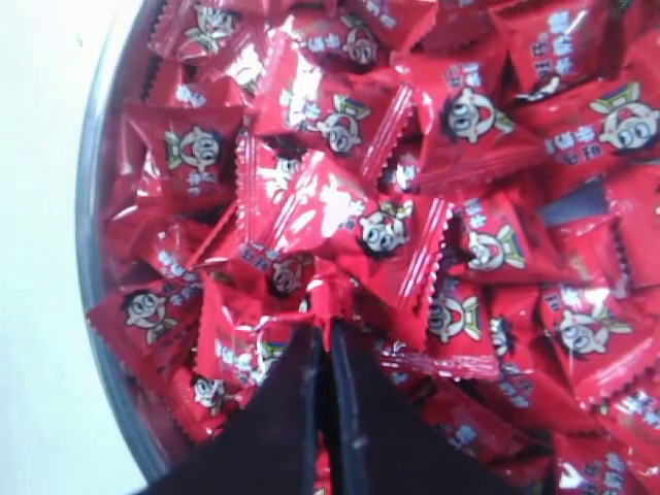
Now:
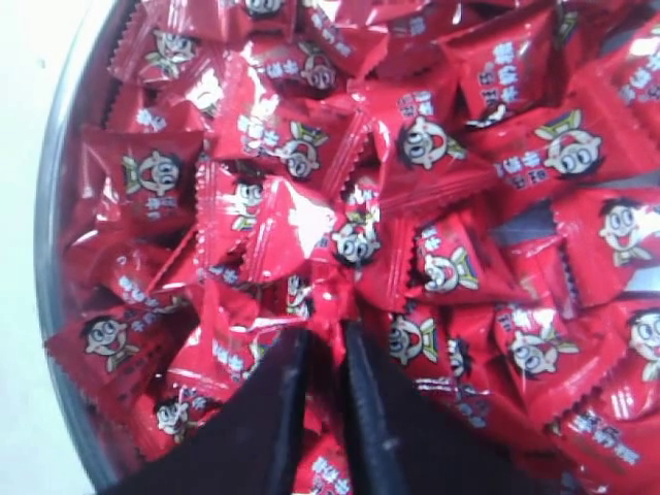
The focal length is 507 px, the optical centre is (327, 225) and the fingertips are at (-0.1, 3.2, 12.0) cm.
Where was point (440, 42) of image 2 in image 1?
[491, 12]
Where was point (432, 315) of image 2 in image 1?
[475, 293]
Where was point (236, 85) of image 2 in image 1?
[278, 59]
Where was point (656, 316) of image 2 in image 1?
out of view
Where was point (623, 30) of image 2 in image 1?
out of view
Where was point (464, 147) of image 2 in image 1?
[512, 120]
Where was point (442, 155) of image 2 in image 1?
[489, 128]
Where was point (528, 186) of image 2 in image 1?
[581, 162]
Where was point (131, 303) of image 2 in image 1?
[170, 278]
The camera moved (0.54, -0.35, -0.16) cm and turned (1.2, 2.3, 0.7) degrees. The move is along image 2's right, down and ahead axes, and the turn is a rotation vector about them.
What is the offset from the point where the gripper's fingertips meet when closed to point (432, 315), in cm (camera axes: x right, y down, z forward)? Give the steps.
In image 1: (475, 293)
Lens distortion: small
Without the rotation = (475, 293) rotated by (-1.2, -2.3, -0.7) degrees = (454, 301)
Disparity in x = 454 - 432 = 22 px
Pixels from centre = 454 - 327 = 127 px
Depth = (focal length · move right - pixels from centre · move ahead) / disparity = (507 · 0.54 - 127 · (-0.16)) / 22 = (273.78 - (-20.32)) / 22 = 294.1 / 22 = 13.4 cm
Right of the camera = (x - centre x) · depth / focal length = (432 - 327) · 13.4 / 507 = 2.8 cm
Down from the camera = (y - centre y) · depth / focal length = (315 - 225) · 13.4 / 507 = 2.4 cm
Offset = (right, down, depth) - fingertips = (2.8, 2.4, 13.4) - (-0.1, 3.2, 12.0) = (2.9, -0.8, 1.4) cm
Would closing now pinch that exact spot? no
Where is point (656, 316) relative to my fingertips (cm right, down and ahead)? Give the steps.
In image 1: out of view, so can't triangulate
Estimated depth ≈ 11.9 cm
Right of the camera = (x - centre x) · depth / focal length = (656 - 327) · 11.9 / 507 = 7.7 cm
Down from the camera = (y - centre y) · depth / focal length = (316 - 225) · 11.9 / 507 = 2.1 cm
Offset = (right, down, depth) - fingertips = (7.7, 2.1, 11.9) - (-0.1, 3.2, 12.0) = (7.8, -1.1, -0.1) cm
Would closing now pinch that exact spot? no
